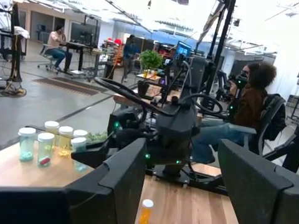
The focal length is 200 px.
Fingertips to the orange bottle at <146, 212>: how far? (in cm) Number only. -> 42.1
